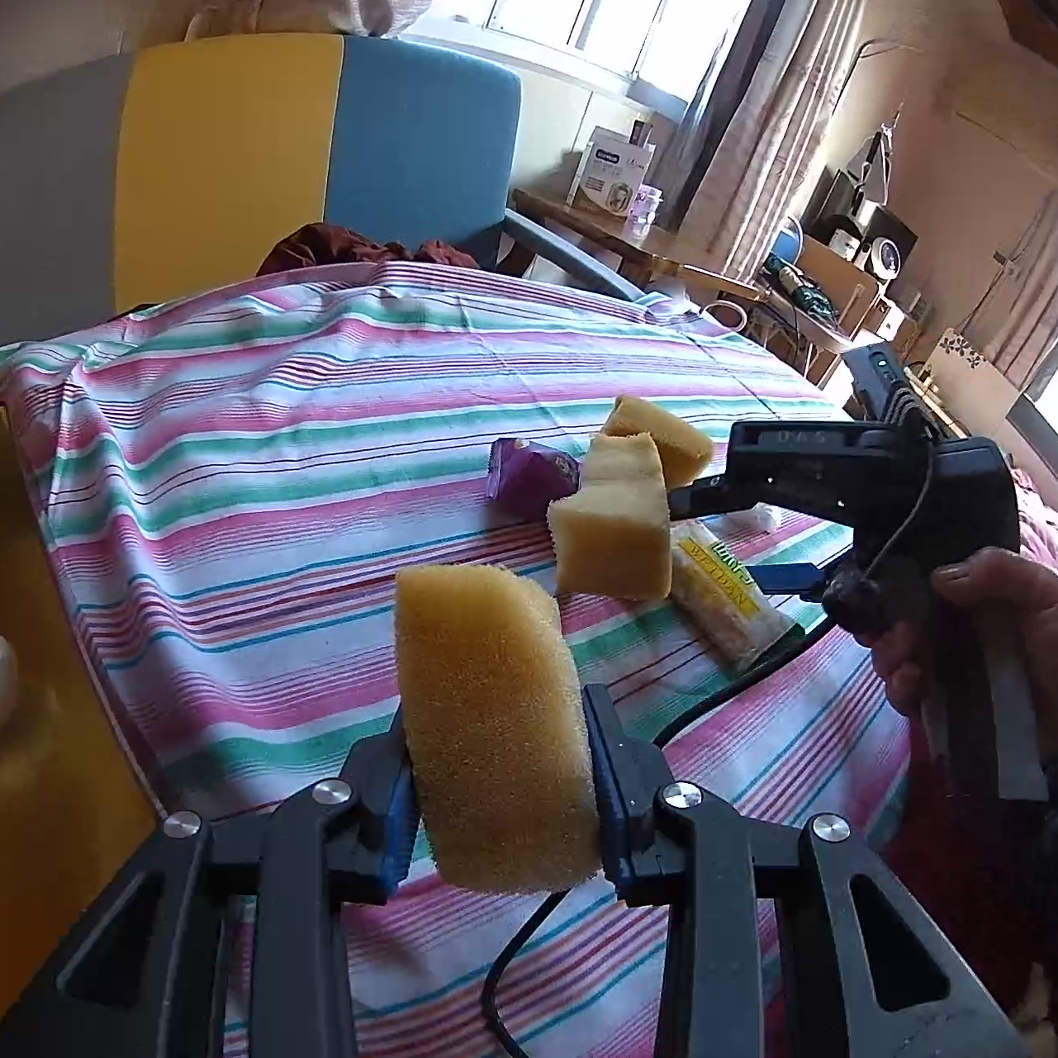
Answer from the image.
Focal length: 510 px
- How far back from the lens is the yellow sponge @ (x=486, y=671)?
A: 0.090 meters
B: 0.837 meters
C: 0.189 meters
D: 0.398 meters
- A
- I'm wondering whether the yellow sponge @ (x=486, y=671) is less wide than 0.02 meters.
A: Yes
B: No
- B
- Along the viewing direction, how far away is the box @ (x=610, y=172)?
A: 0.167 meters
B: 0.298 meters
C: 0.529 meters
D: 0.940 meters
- D
